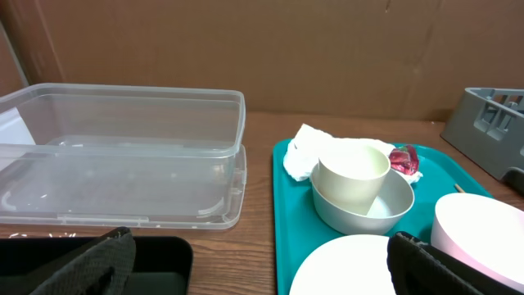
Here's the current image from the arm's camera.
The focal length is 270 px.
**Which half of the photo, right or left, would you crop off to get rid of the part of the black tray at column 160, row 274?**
left

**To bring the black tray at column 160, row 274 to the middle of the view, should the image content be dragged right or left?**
right

